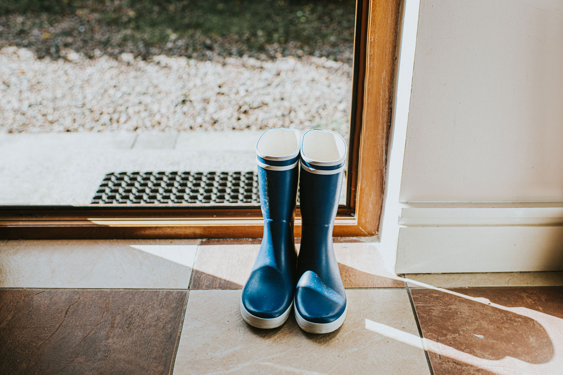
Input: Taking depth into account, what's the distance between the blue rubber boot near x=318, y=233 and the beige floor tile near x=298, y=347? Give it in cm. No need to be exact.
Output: 20
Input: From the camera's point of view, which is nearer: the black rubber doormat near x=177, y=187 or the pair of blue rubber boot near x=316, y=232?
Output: pair of blue rubber boot
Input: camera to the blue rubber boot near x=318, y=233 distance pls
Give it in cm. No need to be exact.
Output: 106
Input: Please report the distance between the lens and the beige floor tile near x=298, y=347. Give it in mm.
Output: 983
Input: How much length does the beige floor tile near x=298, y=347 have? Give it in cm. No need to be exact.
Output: 39
